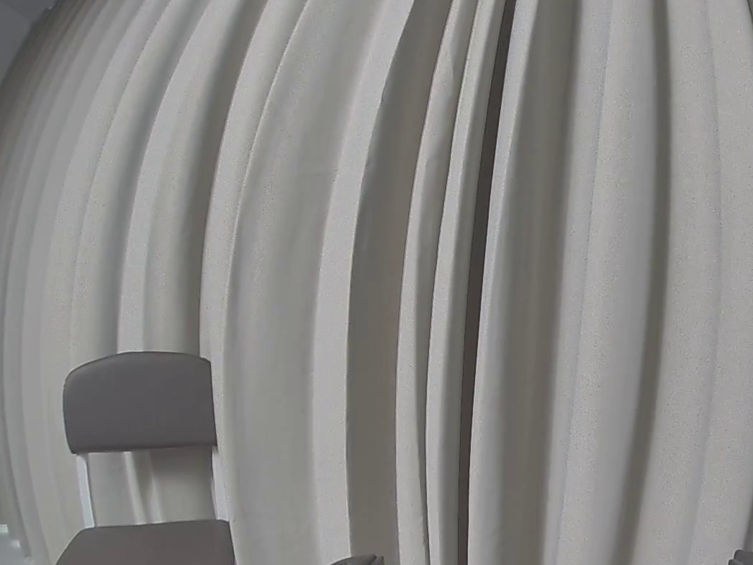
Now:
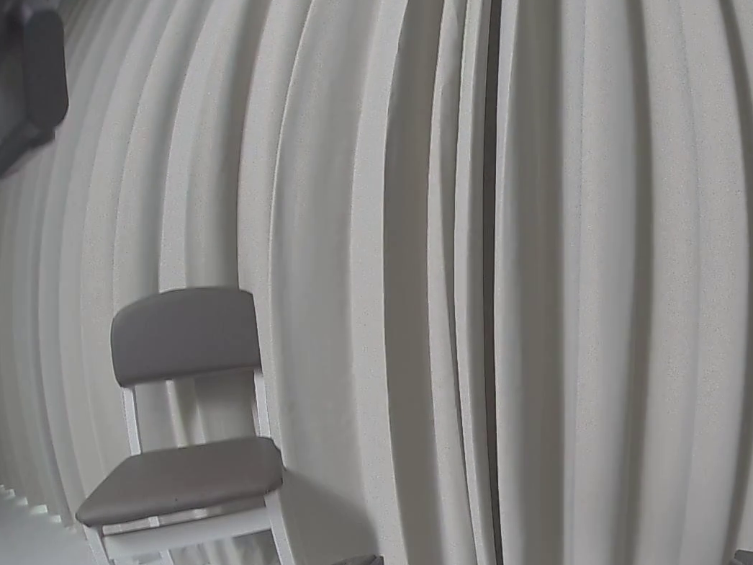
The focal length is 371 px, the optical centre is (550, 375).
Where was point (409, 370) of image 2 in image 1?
[374, 491]
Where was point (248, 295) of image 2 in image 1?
[206, 363]
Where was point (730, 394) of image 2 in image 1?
[729, 539]
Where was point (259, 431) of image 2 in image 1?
[217, 513]
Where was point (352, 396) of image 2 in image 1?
[312, 503]
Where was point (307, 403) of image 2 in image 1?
[262, 511]
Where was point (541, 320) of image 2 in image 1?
[526, 449]
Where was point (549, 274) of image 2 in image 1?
[538, 396]
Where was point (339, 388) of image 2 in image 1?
[297, 494]
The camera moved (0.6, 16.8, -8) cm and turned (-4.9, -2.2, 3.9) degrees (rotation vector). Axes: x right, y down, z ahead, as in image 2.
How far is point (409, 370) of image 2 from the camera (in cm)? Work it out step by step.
Match in image 1: (374, 491)
Lens distortion: too large to triangulate
Depth by eye ≈ 66.6 cm
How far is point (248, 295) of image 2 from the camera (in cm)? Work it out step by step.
Match in image 1: (206, 363)
Lens distortion: too large to triangulate
Depth by eye ≈ 73.3 cm
